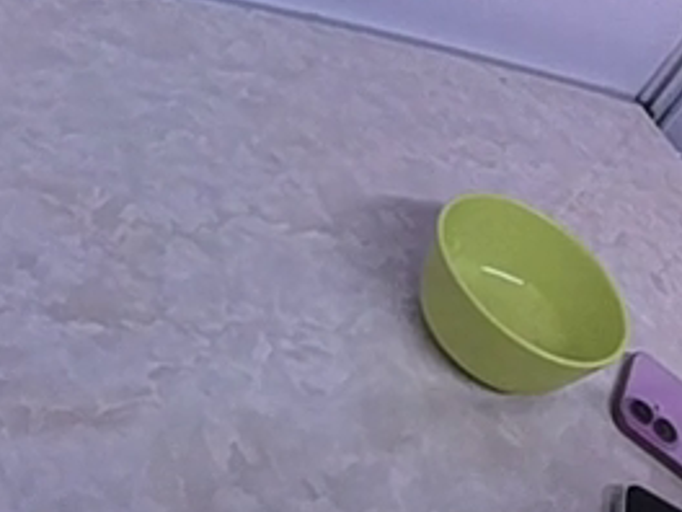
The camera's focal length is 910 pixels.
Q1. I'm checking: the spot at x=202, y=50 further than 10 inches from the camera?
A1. yes

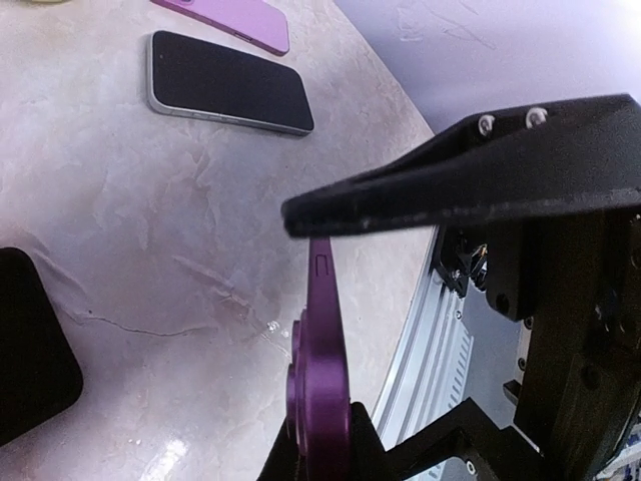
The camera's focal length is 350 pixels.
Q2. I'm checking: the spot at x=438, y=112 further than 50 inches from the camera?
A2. no

